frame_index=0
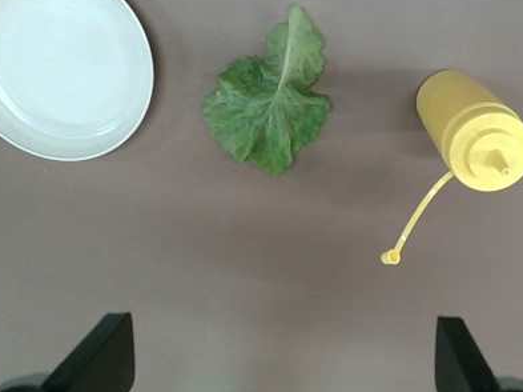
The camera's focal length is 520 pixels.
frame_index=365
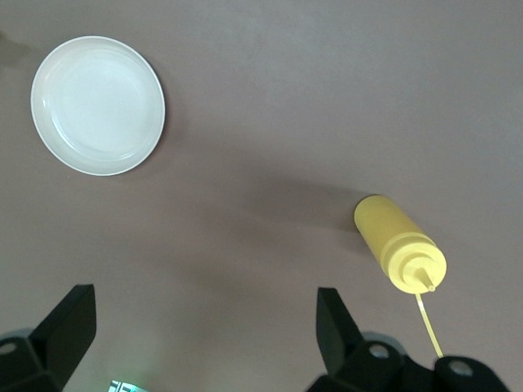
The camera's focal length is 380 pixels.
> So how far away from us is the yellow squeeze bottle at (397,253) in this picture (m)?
Its depth is about 0.402 m.
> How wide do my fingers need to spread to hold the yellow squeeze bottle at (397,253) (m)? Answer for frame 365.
roughly 0.063 m
